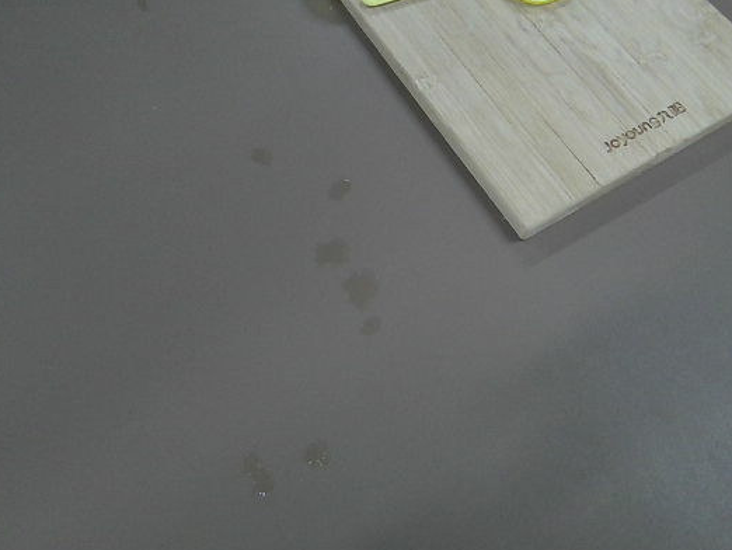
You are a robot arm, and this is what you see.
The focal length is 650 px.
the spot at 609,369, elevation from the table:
0.000 m
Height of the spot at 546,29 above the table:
0.017 m
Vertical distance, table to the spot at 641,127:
0.017 m
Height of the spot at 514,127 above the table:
0.017 m
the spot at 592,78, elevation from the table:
0.017 m
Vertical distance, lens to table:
0.410 m
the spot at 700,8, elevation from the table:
0.018 m
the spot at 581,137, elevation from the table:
0.017 m
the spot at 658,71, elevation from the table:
0.017 m
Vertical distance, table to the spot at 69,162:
0.000 m
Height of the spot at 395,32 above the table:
0.017 m
